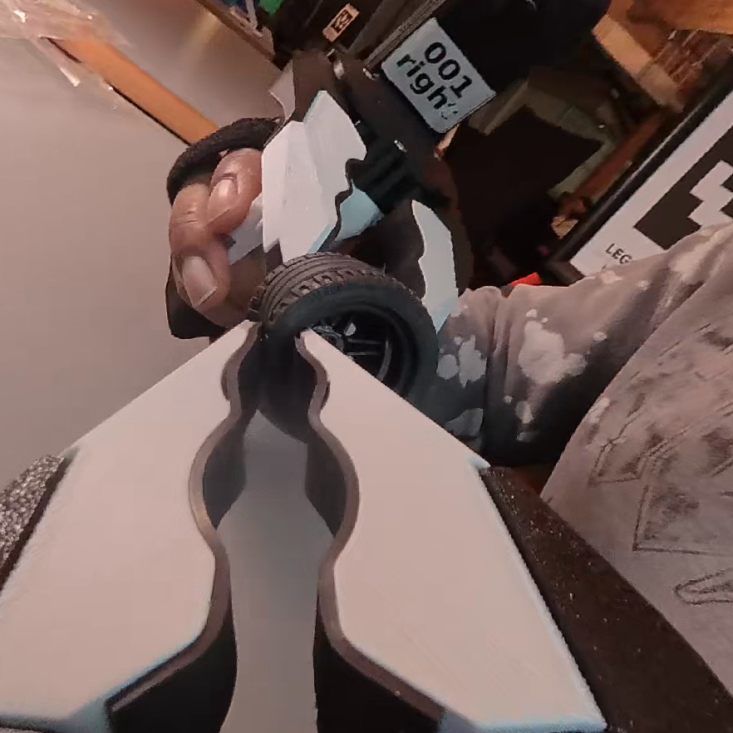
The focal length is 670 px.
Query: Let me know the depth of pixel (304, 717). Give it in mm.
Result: 230 millimetres
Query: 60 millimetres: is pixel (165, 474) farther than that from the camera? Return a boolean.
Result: True
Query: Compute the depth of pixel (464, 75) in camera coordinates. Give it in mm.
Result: 276 millimetres
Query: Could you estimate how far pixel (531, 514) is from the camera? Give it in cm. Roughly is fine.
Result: 9 centimetres
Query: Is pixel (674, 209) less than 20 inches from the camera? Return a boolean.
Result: False
